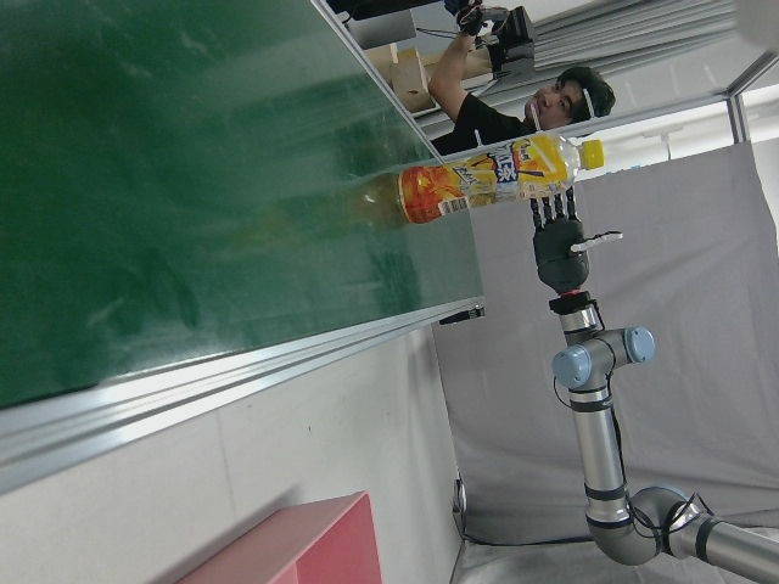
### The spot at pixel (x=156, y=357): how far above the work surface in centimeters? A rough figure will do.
roughly 0 centimetres

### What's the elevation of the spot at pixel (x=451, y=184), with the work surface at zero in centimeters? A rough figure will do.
roughly 5 centimetres

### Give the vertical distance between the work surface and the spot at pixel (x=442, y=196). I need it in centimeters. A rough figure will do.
roughly 4 centimetres

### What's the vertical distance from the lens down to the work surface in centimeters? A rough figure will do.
roughly 12 centimetres

